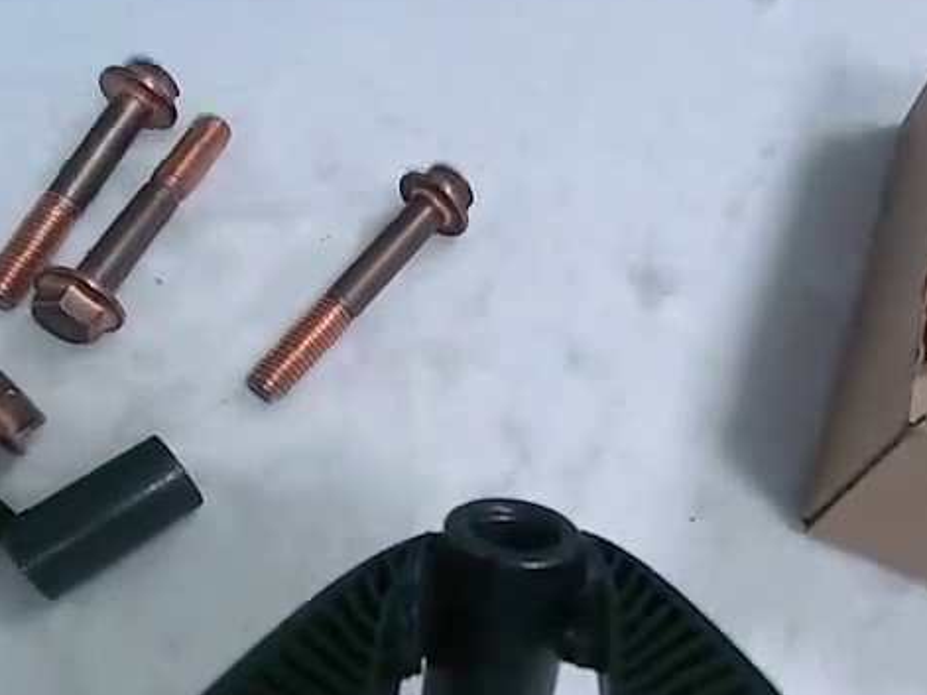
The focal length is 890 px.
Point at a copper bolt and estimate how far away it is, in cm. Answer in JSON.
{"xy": [140, 89], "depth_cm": 22.7}
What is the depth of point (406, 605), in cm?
11.5
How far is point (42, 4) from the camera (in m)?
0.263
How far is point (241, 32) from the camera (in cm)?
26.9
